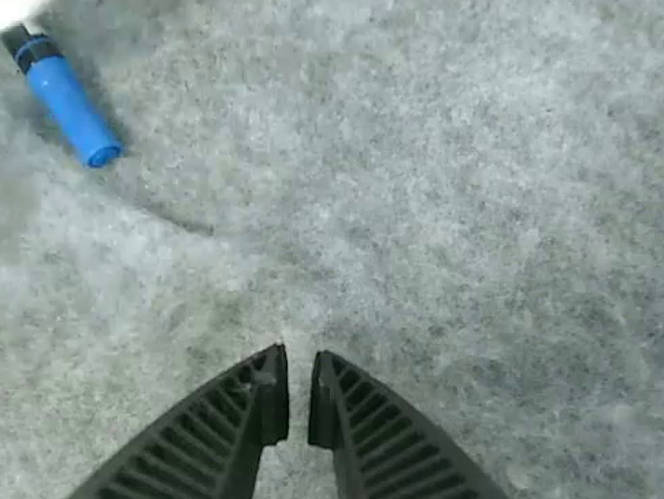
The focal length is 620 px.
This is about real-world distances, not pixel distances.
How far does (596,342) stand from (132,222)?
0.359 feet

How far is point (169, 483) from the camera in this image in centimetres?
8.9

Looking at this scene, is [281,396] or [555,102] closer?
[281,396]

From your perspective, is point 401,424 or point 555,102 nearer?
point 401,424

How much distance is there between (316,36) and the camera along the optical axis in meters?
0.150

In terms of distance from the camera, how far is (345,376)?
117mm

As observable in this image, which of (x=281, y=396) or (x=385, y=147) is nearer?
(x=281, y=396)

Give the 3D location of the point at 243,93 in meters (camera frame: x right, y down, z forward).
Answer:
(-0.021, -0.037, 0.149)

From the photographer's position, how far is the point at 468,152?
146 millimetres

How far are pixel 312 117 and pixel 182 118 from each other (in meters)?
0.031

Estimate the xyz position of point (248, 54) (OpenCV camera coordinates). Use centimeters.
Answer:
(-2.0, -4.7, 15.0)

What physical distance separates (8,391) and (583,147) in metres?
0.143

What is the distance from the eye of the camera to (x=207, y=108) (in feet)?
0.488

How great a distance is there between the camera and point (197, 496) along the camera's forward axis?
87 millimetres

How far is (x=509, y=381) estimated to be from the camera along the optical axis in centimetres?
13.7

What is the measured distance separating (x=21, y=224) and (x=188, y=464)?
83mm

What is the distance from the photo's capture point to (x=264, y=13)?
15.1 cm

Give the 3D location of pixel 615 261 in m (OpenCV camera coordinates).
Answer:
(0.065, 0.003, 0.140)

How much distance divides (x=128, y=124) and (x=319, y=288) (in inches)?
2.38

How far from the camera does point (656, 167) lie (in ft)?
0.469

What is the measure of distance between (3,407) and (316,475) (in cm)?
7.2
